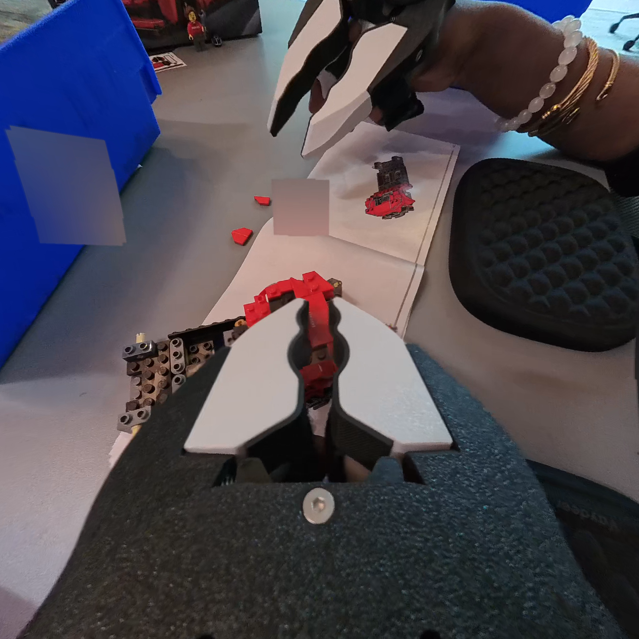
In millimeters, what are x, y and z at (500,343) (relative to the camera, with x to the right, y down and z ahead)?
(121, 16, 179)

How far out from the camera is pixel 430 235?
22.2 cm

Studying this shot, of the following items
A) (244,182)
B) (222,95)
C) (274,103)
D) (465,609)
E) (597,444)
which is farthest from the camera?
(222,95)

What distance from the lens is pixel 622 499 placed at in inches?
5.01

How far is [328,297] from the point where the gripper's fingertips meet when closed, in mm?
19

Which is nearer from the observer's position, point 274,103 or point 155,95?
point 274,103

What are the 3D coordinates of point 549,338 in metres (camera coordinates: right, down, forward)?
(0.150, 0.013, 0.175)

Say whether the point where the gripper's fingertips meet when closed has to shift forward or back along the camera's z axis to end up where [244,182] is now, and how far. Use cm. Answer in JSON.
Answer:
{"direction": "forward", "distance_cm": 11.1}

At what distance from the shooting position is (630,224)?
0.242m

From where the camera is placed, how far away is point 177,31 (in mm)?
385

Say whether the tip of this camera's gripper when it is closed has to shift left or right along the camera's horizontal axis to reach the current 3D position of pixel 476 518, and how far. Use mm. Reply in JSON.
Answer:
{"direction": "right", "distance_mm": 28}

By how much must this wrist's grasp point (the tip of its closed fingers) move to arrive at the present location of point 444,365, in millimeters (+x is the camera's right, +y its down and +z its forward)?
(80, 38, 27)

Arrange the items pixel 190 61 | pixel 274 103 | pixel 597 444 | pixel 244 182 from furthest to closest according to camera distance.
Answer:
pixel 190 61
pixel 244 182
pixel 274 103
pixel 597 444

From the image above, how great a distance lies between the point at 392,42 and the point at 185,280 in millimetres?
207

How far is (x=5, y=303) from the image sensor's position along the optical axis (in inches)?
6.28

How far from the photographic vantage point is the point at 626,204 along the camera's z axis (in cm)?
25.2

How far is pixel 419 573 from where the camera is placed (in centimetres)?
4.2

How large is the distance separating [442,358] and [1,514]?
9.78 inches

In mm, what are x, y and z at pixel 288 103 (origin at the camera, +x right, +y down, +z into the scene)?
(-23, -158, 196)

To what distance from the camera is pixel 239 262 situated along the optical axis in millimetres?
209

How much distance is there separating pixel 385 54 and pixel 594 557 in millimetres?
281

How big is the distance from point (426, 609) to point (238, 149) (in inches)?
13.41

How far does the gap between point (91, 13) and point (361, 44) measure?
0.184 m

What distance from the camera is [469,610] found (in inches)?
1.51

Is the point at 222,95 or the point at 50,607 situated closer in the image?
the point at 50,607

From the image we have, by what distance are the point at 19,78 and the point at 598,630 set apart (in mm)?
292

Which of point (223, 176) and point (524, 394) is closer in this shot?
point (524, 394)
